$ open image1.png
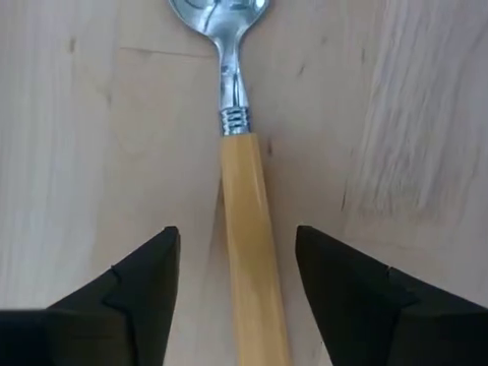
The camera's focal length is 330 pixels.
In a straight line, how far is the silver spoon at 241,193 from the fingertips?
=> 1.7 cm.
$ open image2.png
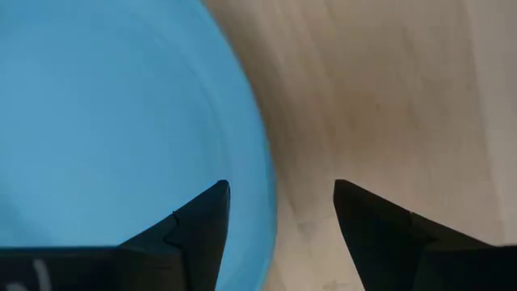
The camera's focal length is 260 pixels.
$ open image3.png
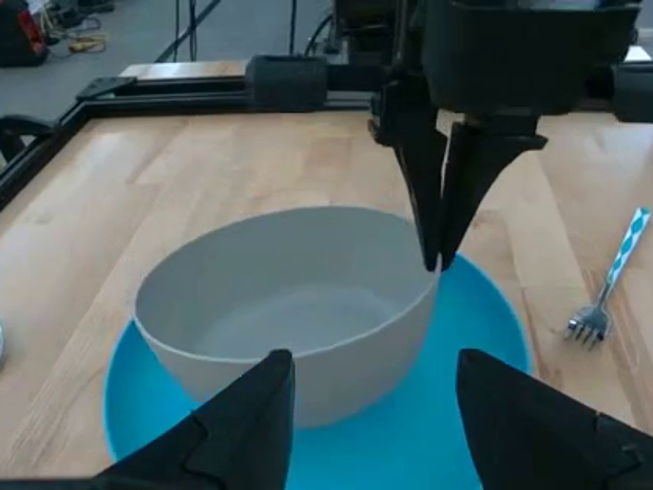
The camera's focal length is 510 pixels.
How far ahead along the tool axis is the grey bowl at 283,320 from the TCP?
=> 21.1 cm.
